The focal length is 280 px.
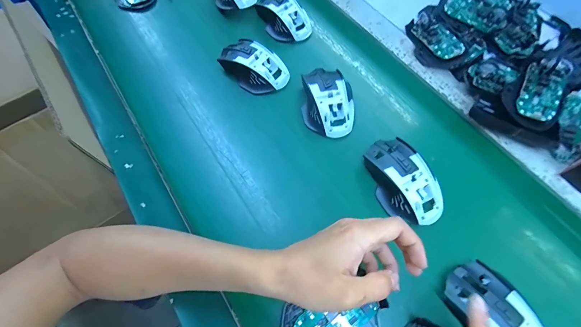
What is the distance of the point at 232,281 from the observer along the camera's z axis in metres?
0.236

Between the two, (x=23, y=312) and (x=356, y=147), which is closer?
(x=23, y=312)

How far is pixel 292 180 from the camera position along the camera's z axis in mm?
375

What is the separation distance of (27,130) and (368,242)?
0.413 meters

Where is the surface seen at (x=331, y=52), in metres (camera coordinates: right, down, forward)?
(0.069, -0.185, 0.466)

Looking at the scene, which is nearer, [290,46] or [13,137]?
[13,137]

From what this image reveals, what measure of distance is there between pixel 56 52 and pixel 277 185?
0.511m

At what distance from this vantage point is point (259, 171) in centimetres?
37.7

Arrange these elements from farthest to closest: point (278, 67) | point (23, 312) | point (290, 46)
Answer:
point (290, 46) > point (278, 67) > point (23, 312)

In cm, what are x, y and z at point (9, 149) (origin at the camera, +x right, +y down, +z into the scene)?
(-35.0, -1.7, 34.9)

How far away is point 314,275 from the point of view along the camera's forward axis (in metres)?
0.216

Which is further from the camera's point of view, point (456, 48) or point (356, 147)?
point (456, 48)

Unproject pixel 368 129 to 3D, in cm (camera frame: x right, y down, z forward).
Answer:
(10.9, -4.7, 39.0)

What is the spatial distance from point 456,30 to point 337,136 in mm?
292

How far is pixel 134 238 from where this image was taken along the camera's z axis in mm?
275

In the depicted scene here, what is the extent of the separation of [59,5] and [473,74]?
71.9 cm

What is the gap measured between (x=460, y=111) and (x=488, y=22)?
179 mm

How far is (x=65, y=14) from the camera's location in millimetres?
506

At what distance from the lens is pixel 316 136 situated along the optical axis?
1.299ft

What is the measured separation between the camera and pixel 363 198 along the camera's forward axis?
355 mm

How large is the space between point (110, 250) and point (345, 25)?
48.8 cm

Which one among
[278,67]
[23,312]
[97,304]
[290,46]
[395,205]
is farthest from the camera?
[97,304]

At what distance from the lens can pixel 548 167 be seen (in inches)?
14.63
